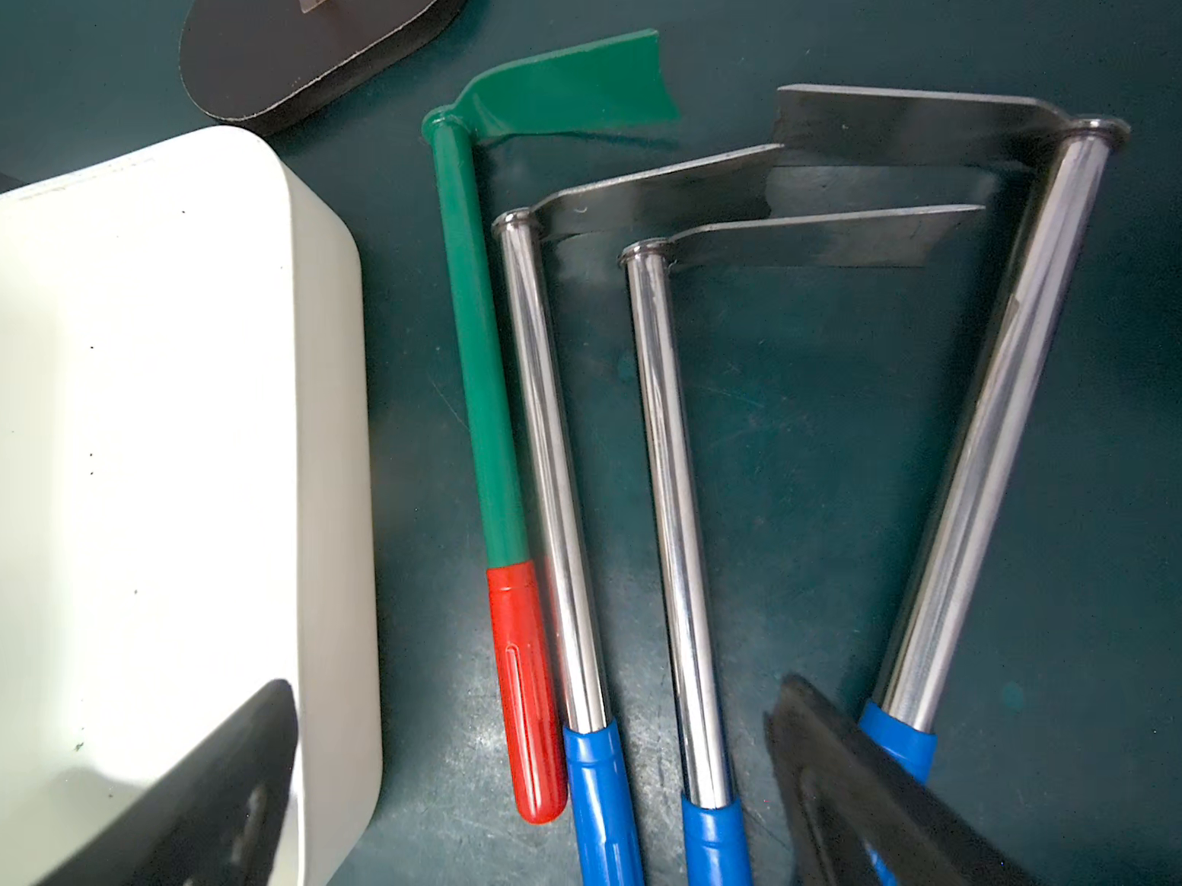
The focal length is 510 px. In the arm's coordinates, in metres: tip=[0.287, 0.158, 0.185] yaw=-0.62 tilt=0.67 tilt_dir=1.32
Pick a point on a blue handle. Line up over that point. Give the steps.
Blue handle: at (610, 855)
Spot straight below the gripper: (619, 582)
Error right in the image: about -0.004 m
Error up in the image: about -0.107 m
Image right, in the arm's axes = (cos(yaw), sin(yaw)) = (cos(-0.62), sin(-0.62)) = (0.814, -0.581)
Image up, in the arm's axes = (-sin(yaw), cos(yaw)) = (0.581, 0.814)
Move = error right * image right + error up * image up = -0.004 * (0.814, -0.581) + (-0.107) * (0.581, 0.814) = (-0.065, -0.085) m
New position = tip + move = (0.287, 0.158) + (-0.065, -0.085) = (0.222, 0.073) m
Length of the move = sqrt((-0.065)^2 + (-0.085)^2) = 0.107 m
Lined up to begin with (within 0.02 m)? 0.107 >= 0.02, so no
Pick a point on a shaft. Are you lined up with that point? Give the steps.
Shaft: at (691, 649)
Spot straight below the gripper: (619, 582)
Error right in the image: about 0.033 m
Error up in the image: about -0.023 m
Image right, in the arm's axes = (cos(yaw), sin(yaw)) = (cos(-0.62), sin(-0.62)) = (0.814, -0.581)
Image up, in the arm's axes = (-sin(yaw), cos(yaw)) = (0.581, 0.814)
Move = error right * image right + error up * image up = 0.033 * (0.814, -0.581) + (-0.023) * (0.581, 0.814) = (0.013, -0.038) m
New position = tip + move = (0.287, 0.158) + (0.013, -0.038) = (0.300, 0.120) m
Length of the move = sqrt(0.013^2 + (-0.038)^2) = 0.040 m
Lined up (within 0.02 m)? 0.040 >= 0.02, so no
